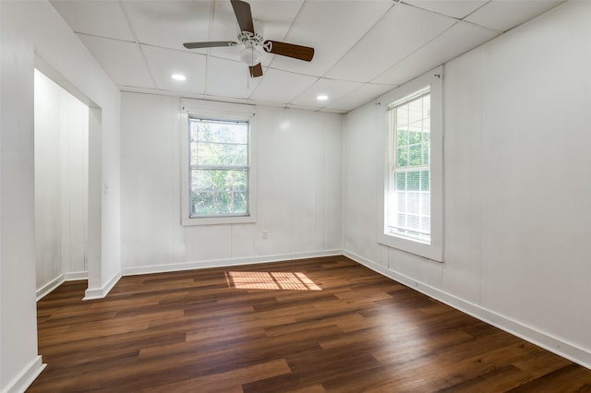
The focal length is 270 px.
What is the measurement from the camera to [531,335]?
7.00 ft

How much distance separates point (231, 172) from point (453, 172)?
10.1ft

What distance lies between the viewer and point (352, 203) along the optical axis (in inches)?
182

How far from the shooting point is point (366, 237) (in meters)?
4.26

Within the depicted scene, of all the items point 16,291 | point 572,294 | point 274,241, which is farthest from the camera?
point 274,241

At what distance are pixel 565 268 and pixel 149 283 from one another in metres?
4.19

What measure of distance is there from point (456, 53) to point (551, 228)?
5.96 feet

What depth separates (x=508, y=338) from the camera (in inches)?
86.3

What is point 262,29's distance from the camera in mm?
2191

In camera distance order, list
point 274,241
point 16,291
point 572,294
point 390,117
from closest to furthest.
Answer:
point 16,291 → point 572,294 → point 390,117 → point 274,241

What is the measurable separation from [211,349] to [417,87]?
3.47 meters

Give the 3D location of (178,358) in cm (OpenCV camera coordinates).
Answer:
(-85, 118, 193)

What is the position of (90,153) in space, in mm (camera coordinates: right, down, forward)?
(-2261, -472, 2918)

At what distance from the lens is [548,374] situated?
1.76 meters

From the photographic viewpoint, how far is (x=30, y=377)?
167 cm

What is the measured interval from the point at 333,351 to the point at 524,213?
191cm

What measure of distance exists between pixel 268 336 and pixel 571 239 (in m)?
2.40

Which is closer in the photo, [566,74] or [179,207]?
[566,74]

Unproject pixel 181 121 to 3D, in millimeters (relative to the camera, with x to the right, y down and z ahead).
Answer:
(-1695, -1118, 3941)

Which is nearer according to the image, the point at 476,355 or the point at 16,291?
the point at 16,291

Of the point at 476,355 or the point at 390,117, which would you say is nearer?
the point at 476,355

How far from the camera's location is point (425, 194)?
325 centimetres

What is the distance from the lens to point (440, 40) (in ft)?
7.91
